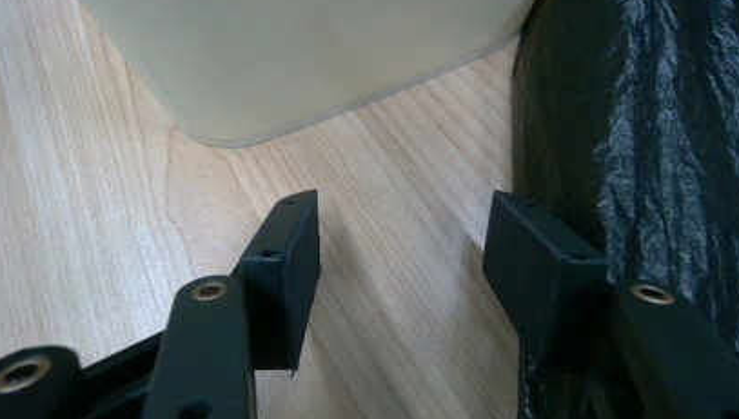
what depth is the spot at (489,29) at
13.3 centimetres
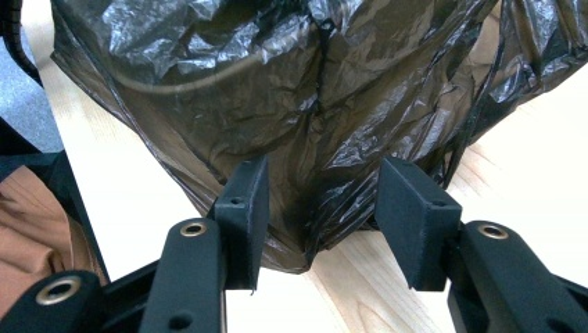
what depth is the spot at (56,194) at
28.1 centimetres
